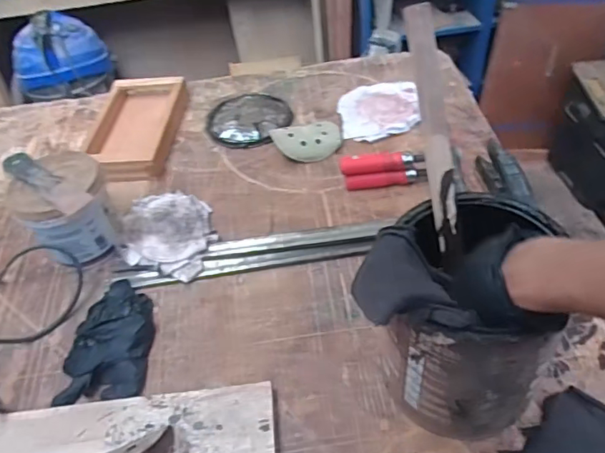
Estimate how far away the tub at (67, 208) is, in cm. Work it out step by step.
Edges: (7, 207), (107, 207)
Real span ≈ 13.8 cm
Apparent span = 107 - 7 = 100 px
Focal length ≈ 520 px
Depth = focal length * real span / apparent span = 520 * 13.8 / 100 = 71.8 cm
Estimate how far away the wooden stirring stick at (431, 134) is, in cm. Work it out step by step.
Edges: (416, 5), (455, 258)
Real span ≈ 23.5 cm
Apparent span = sqrt((455 - 416)^2 + (258 - 5)^2) = 256 px
Depth = focal length * real span / apparent span = 520 * 23.5 / 256 = 47.7 cm
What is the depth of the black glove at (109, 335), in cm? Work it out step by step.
Edges: (126, 279), (89, 397)
Real span ≈ 15.4 cm
Apparent span = sqrt((126 - 89)^2 + (397 - 279)^2) = 124 px
Depth = focal length * real span / apparent span = 520 * 15.4 / 124 = 64.6 cm
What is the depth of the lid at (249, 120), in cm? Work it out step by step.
Edges: (206, 131), (291, 108)
Real span ≈ 15.8 cm
Apparent span = sqrt((291 - 206)^2 + (131 - 108)^2) = 88 px
Depth = focal length * real span / apparent span = 520 * 15.8 / 88 = 93.4 cm
